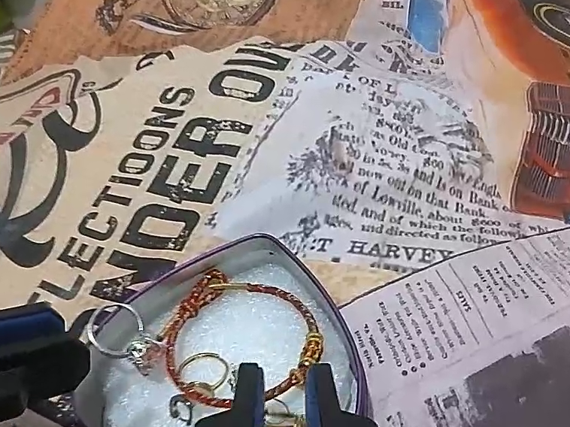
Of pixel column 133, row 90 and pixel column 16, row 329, pixel column 16, row 329 is higher.
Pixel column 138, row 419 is 23mm above the table.
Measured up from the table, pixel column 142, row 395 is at 21mm.
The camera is 154mm above the table.
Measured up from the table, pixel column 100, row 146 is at 19mm.
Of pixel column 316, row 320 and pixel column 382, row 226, pixel column 316, row 320 is higher.
